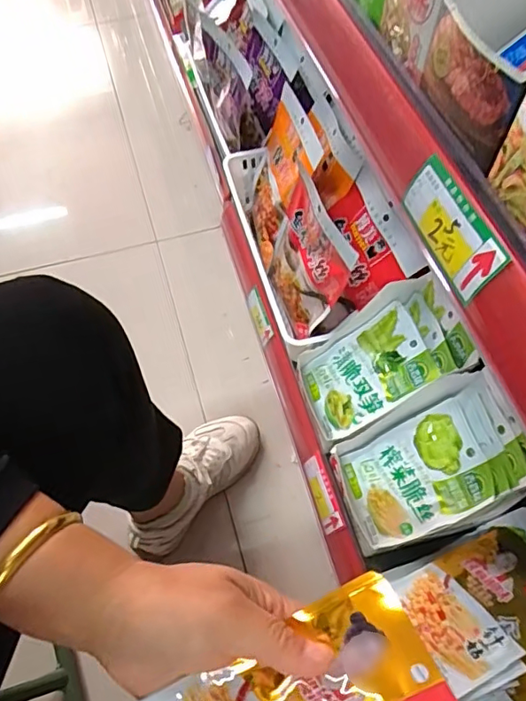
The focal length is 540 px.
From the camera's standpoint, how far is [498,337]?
31.2 centimetres

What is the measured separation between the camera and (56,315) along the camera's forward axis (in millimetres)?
393

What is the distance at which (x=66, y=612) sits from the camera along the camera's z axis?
0.25 meters

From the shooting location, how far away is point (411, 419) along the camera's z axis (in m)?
0.57

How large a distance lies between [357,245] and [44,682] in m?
0.63

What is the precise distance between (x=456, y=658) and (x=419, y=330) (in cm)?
31.3

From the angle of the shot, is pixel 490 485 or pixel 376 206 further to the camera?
pixel 376 206

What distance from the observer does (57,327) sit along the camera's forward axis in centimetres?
40.1

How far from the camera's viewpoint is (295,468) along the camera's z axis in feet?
2.64

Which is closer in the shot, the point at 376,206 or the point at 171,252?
the point at 376,206

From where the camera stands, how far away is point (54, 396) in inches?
17.38

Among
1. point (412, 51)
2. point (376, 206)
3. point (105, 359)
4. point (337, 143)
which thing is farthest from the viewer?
point (337, 143)

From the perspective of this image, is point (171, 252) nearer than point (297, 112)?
No

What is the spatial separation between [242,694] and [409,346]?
403 mm

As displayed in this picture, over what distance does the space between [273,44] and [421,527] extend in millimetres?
670

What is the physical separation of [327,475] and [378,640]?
0.36 meters

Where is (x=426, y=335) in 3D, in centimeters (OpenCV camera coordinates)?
(17.2, -1.5, 58.2)

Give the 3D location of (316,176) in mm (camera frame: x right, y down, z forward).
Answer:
(68, -223, 716)

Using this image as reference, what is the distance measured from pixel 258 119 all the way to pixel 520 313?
25.61 inches

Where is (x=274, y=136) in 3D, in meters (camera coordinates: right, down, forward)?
(0.014, -0.294, 0.765)

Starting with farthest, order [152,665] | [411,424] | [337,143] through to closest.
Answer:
[337,143]
[411,424]
[152,665]

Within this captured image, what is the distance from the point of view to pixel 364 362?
61.0 cm

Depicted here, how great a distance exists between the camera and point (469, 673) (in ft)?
1.49
